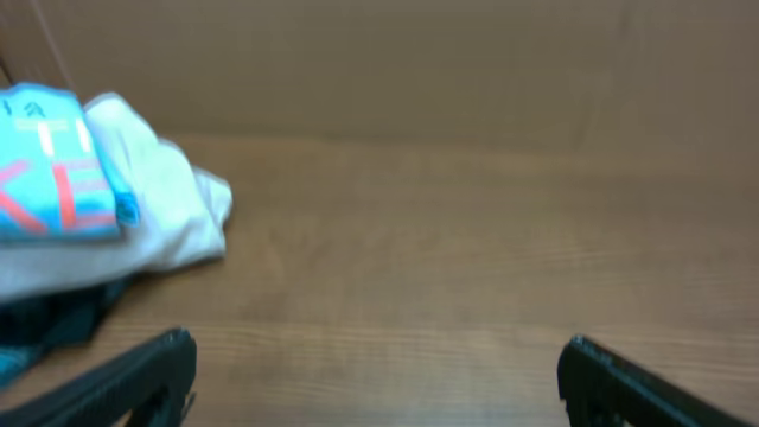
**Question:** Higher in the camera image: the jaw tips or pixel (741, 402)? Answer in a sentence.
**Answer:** The jaw tips are higher in the camera image.

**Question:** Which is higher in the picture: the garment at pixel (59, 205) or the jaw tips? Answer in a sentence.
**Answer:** In the picture, the garment at pixel (59, 205) appears higher than the jaw tips.

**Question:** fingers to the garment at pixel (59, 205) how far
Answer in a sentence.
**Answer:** The gap from the gripper tips to the garment at pixel (59, 205) is around 26.1 centimetres.

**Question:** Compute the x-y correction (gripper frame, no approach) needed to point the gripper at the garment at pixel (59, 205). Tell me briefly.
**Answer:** It's 20.8 centimetres to the left and 3.2 centimetres down.

